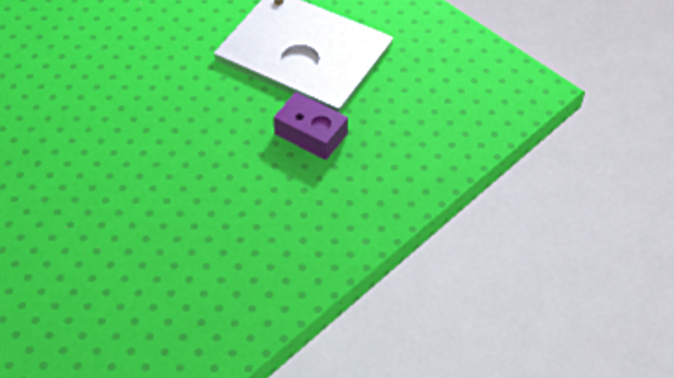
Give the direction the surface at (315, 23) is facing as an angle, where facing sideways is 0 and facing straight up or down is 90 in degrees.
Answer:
90
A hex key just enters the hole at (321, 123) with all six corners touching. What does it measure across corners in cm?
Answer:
2.1
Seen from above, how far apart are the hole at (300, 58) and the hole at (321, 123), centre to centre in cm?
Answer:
11.2
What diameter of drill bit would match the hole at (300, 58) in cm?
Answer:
4.4
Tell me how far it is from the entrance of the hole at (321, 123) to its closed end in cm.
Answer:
0.5
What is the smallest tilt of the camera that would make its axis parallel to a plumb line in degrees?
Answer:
37
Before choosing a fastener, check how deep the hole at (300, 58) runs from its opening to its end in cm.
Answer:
0.9
